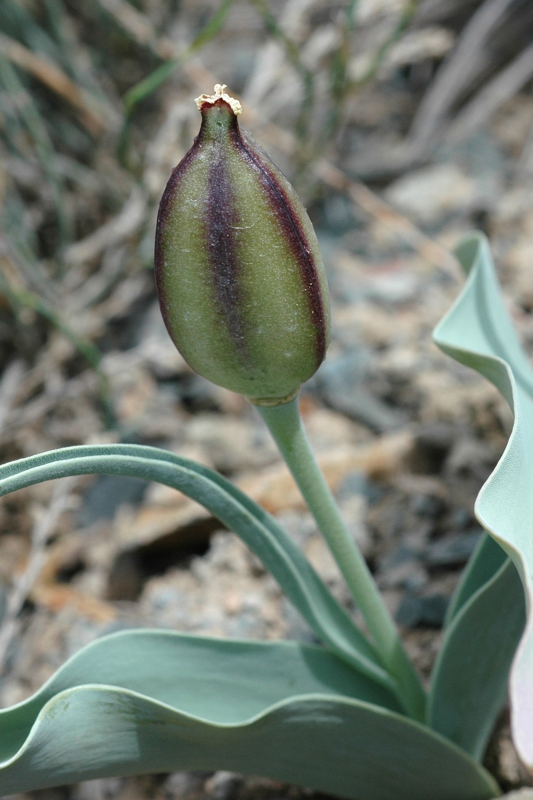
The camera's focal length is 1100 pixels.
How far away does the green stem near (343,547) sit from the point where this was shot, in cm?
13.4
How far away does the point at (219,128) sit from the point where this was shot, in cm?
10.9
How far away does the point at (47,647) sit from the point where this was shot, in cm?
19.3
How far away does the point at (261,353) sit from the point where this was shot, in cm?
11.6
How far away does the point at (447,675) sit from the point where this was shot, in cm?
13.8
What distance is there between the point at (219,128) and the point at (447,675), in cm?
7.3
